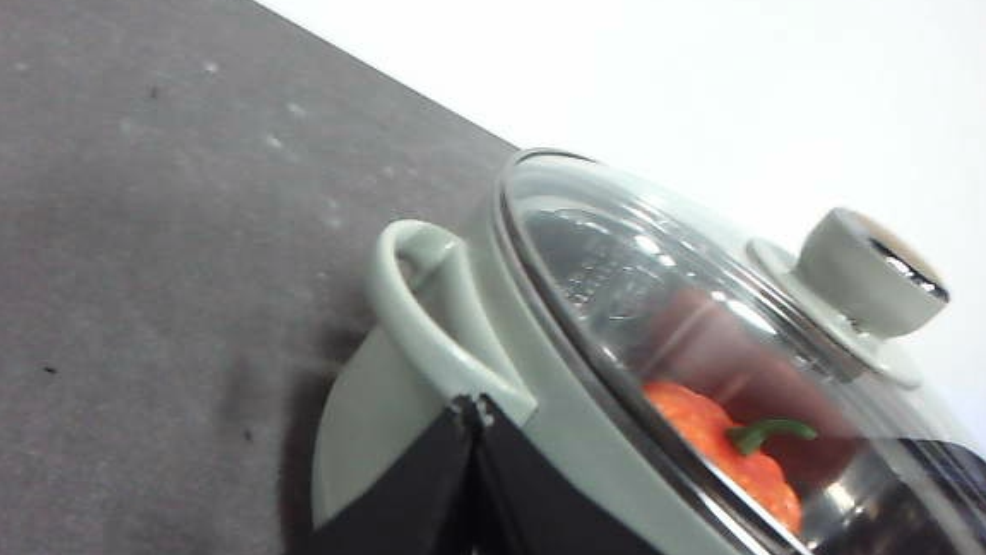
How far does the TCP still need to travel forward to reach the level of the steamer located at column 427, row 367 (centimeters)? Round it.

6

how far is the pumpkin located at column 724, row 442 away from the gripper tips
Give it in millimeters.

201

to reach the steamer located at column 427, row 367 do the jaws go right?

nope

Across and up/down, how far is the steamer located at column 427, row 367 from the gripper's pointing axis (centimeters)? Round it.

left by 1 / down by 2

